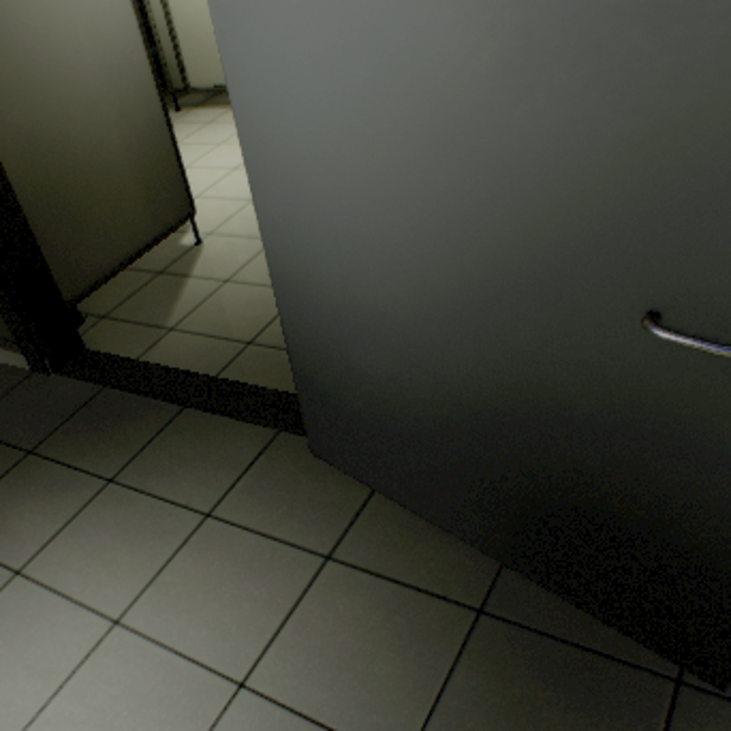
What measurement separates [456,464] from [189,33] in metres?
5.84

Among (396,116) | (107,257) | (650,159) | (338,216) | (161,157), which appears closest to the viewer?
(650,159)

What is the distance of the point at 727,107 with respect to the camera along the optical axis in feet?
3.59

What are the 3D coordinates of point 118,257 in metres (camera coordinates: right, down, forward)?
(-1.36, -0.57, 3.71)

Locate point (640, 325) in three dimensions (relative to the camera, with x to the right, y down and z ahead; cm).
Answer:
(49, -6, 134)

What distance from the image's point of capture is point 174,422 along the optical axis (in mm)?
2832

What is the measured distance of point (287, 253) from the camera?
1.99 meters

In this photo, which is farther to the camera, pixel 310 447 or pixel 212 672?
pixel 310 447

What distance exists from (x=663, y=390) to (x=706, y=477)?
0.20m

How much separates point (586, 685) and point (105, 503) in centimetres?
174

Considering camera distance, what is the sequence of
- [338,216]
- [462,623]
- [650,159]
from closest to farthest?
1. [650,159]
2. [338,216]
3. [462,623]

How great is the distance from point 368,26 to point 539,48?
0.37 metres

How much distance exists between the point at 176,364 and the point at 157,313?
0.57 m

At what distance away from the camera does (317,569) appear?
6.89 feet

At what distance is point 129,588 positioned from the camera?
210cm

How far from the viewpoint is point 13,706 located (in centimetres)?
177

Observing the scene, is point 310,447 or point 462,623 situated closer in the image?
point 462,623

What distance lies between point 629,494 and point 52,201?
9.57 feet

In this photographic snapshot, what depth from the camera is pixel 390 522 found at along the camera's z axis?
2233mm

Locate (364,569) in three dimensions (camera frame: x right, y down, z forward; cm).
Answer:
(-1, 64, 208)

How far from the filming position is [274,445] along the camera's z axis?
263 centimetres

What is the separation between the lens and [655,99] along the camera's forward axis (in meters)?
1.15

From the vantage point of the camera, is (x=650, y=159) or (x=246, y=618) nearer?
(x=650, y=159)
